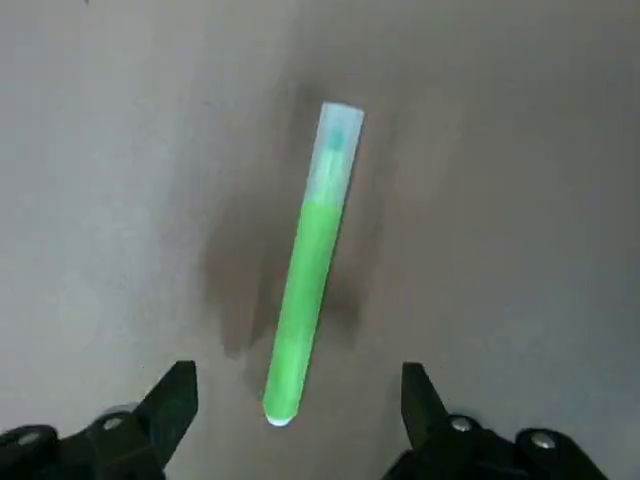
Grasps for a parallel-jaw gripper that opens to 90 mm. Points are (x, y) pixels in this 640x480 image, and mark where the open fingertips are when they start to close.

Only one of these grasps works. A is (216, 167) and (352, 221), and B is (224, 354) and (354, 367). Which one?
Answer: B

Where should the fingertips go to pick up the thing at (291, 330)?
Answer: [[262, 264], [353, 282]]

